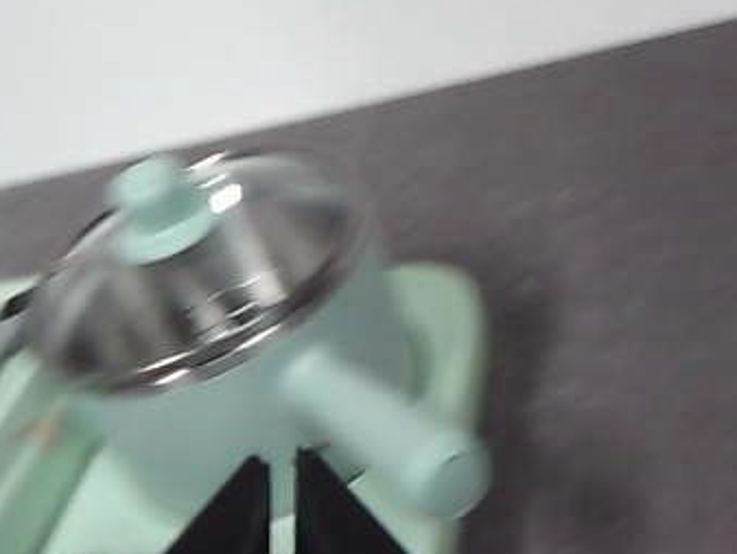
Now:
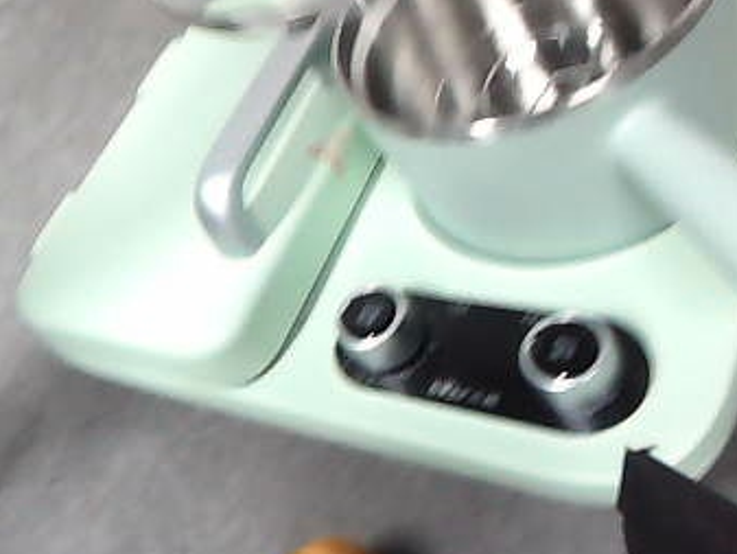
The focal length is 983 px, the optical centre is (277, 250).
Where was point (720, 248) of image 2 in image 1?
[381, 467]
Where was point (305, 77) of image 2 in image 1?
[15, 359]
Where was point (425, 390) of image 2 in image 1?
out of view
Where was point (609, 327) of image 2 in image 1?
out of view
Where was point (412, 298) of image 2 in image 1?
out of view
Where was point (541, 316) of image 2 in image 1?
out of view
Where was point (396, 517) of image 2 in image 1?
out of view
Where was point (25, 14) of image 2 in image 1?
out of view
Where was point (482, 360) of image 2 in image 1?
out of view
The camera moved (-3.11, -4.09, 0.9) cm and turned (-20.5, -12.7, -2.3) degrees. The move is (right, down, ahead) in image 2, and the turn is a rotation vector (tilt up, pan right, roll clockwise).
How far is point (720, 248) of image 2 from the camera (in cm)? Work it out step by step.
In image 1: (381, 467)
Lens distortion: small
Corrected for the turn = (381, 467) rotated by (20.5, 12.7, 2.3) degrees = (607, 120)
Shift in y = 120 - 248 = -128 px
Pixels from centre = 120 - 250 = -130 px
Depth = (focal length * move down - pixels from centre * move ahead) / shift = (983 * (-4.09) - (-130) * 0.9) / (-128) = (-4020.47 - (-117)) / (-128) = -3903.47 / (-128) = 30.5 cm
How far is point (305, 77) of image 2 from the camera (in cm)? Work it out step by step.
In image 1: (15, 359)
Lens distortion: small
Corrected for the turn = (15, 359) rotated by (20.5, 12.7, 2.3) degrees = (240, -4)
Shift in y = -4 - 77 = -81 px
Pixels from centre = -4 - 250 = -254 px
Depth = (focal length * move down - pixels from centre * move ahead) / shift = (983 * (-4.09) - (-254) * 0.9) / (-81) = (-4020.47 - (-228.6)) / (-81) = -3791.87 / (-81) = 46.8 cm
